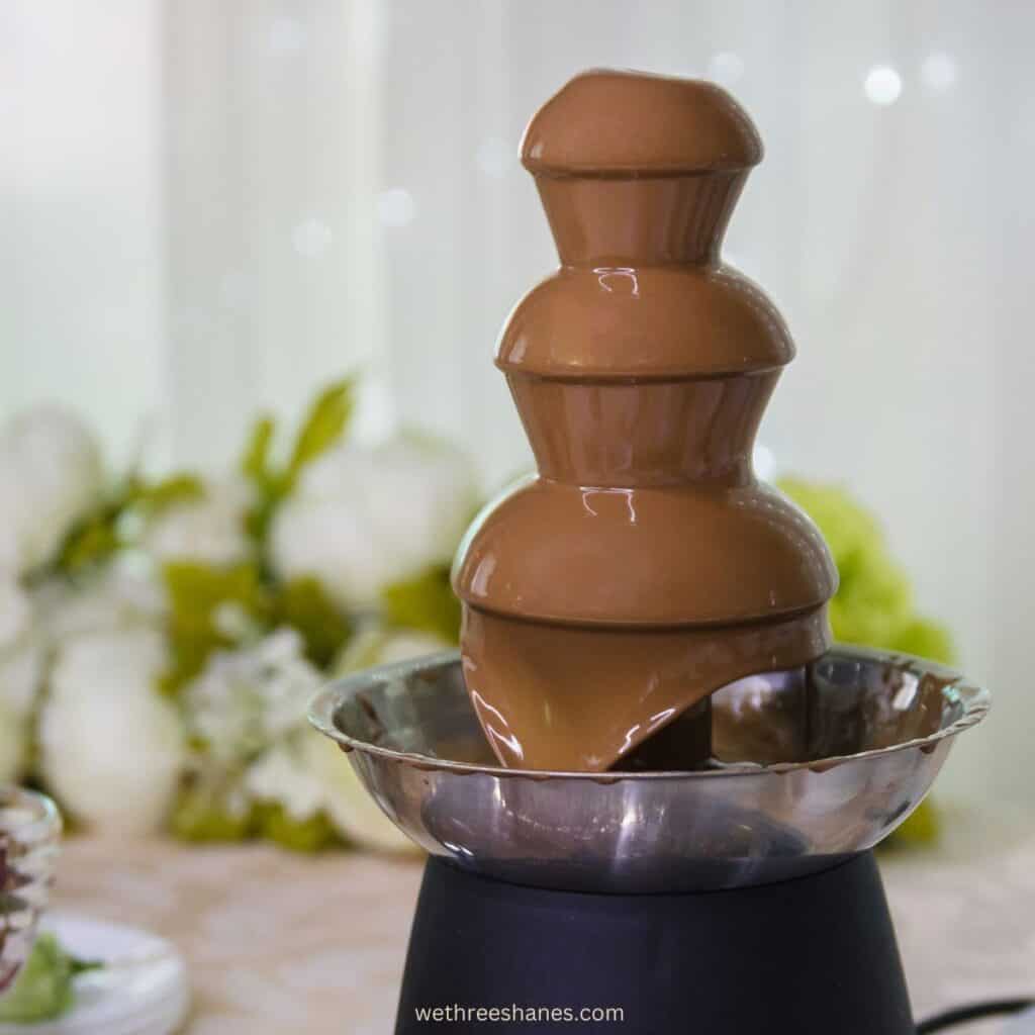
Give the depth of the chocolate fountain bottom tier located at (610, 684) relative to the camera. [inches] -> approx. 33.7 in
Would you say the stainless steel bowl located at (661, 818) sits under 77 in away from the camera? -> yes
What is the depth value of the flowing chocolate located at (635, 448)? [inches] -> approx. 33.6 in
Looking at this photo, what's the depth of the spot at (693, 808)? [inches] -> approx. 31.4 in
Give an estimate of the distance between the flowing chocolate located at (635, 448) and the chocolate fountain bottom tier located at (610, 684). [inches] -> approx. 3.1 in
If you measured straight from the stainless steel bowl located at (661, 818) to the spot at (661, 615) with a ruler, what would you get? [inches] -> approx. 2.8 in
